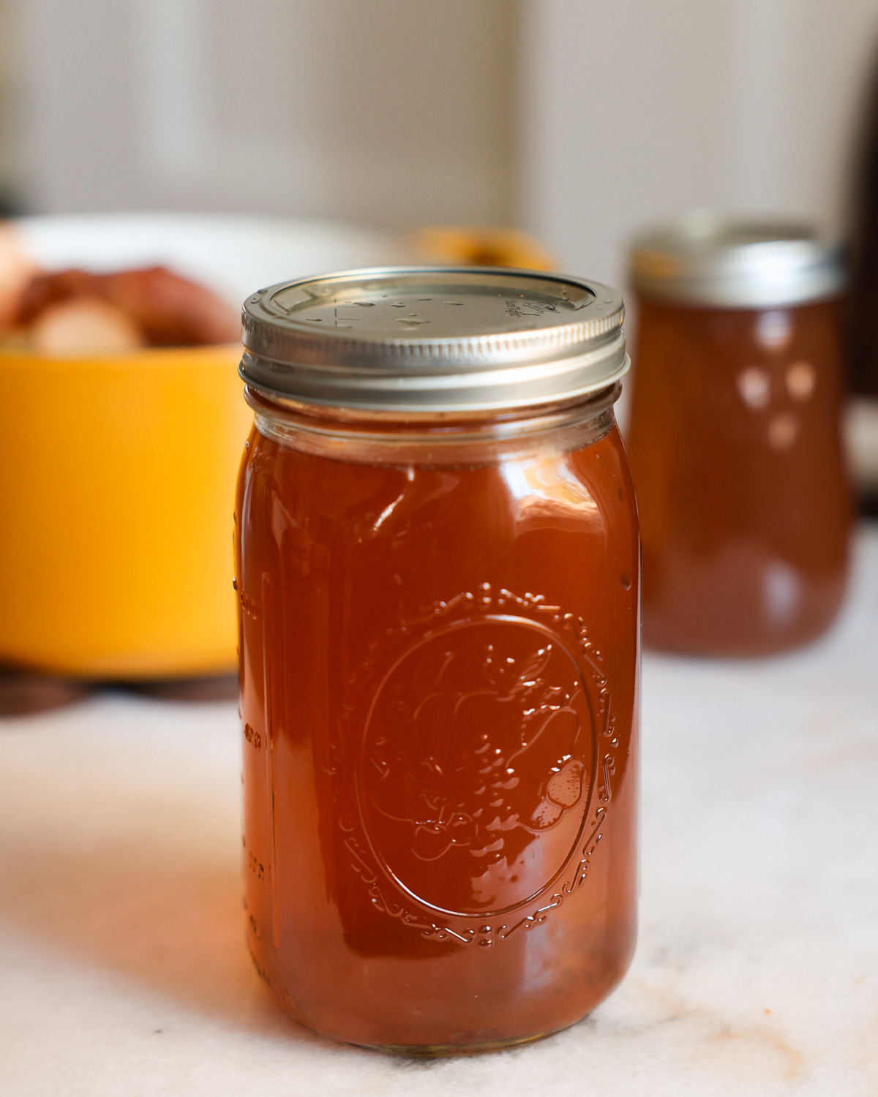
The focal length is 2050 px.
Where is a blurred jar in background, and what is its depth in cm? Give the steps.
Pixel: (737, 434)
Opposite edges: (734, 224), (741, 655)
Size in pixels = sqrt((741 - 734)^2 + (655 - 224)^2) = 431 px
Real size: about 15.1 cm
Distance from the camera = focal length * real size / size in pixels = 2050 * 15.1 / 431 = 71.8 cm
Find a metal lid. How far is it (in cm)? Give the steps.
Pixel: (434, 339)
Opposite edges: (246, 342), (621, 336)
Size in pixels = sqrt((621 - 246)^2 + (342 - 336)^2) = 375 px
Real size: about 8.5 cm
Distance from the camera = focal length * real size / size in pixels = 2050 * 8.5 / 375 = 46.5 cm
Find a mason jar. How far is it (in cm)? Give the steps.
Pixel: (439, 651)
Opposite edges: (428, 268), (439, 1052)
Size in pixels = sqrt((439 - 428)^2 + (1052 - 268)^2) = 784 px
Real size: about 18.5 cm
Distance from the camera = focal length * real size / size in pixels = 2050 * 18.5 / 784 = 48.4 cm
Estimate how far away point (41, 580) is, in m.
0.662
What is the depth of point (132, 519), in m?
0.657
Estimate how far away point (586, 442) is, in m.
0.485
